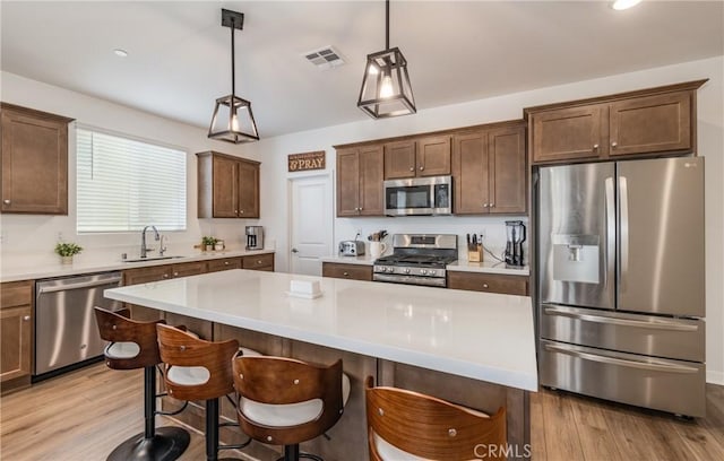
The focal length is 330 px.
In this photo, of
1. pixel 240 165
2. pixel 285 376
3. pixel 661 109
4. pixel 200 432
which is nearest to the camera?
pixel 285 376

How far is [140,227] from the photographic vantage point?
13.5ft

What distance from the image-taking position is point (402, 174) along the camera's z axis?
3932 mm

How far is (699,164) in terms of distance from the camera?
7.51 ft

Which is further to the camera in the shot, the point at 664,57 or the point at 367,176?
the point at 367,176

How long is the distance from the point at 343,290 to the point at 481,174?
7.33ft

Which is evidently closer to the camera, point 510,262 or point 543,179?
point 543,179

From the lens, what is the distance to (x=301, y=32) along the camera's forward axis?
243 centimetres

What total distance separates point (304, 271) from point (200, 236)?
1597 millimetres

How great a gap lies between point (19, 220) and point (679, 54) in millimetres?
6088

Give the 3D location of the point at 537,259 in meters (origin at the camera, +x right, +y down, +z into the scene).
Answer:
(1.55, 0.25, 2.89)

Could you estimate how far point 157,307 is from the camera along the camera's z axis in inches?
71.8

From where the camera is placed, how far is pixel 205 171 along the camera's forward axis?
185 inches

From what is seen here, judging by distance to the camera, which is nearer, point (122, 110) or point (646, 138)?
point (646, 138)

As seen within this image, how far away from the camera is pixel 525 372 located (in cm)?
94

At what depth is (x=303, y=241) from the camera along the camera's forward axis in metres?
5.15

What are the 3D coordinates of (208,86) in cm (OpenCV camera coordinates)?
(-155, -146, 334)

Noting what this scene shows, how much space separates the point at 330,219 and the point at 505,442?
4.05 meters

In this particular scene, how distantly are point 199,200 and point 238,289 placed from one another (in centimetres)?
317

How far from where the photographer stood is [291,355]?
67.3 inches

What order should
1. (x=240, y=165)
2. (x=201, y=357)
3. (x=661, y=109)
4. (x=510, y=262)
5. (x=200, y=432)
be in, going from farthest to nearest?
(x=240, y=165)
(x=510, y=262)
(x=661, y=109)
(x=200, y=432)
(x=201, y=357)

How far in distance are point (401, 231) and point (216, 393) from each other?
3078mm

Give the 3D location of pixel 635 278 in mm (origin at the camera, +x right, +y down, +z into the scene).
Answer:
(2028, 357, 2445)
